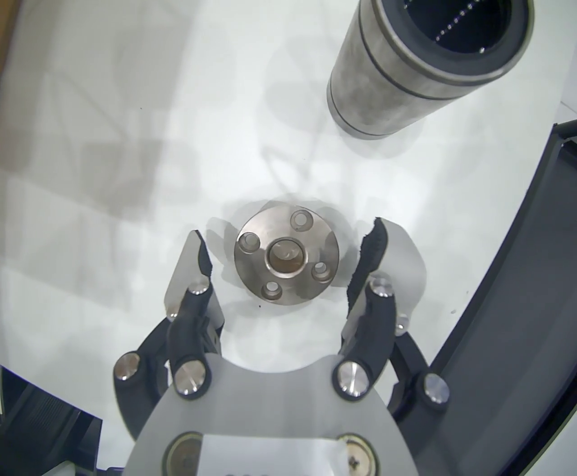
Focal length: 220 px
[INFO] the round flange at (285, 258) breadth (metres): 0.052
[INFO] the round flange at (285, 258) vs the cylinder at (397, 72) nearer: cylinder
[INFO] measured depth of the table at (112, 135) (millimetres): 127
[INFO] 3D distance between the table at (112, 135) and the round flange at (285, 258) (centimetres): 13.0
